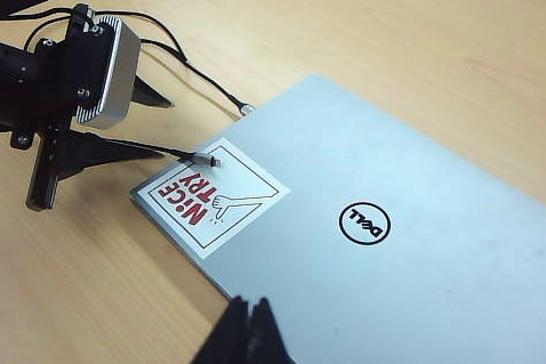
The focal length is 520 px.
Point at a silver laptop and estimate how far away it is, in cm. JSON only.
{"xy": [410, 273], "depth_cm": 37.6}
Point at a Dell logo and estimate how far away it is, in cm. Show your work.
Pixel: (364, 221)
Opposite edges: (339, 223), (390, 223)
Span in pixels = 390 - 339 = 51 px
Physical span: about 3.9 cm
Distance from the camera = focal length * physical span / span in pixels = 520 * 3.9 / 51 = 39.8 cm
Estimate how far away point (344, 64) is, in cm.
59.4
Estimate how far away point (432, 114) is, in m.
0.532
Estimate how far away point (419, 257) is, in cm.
38.6
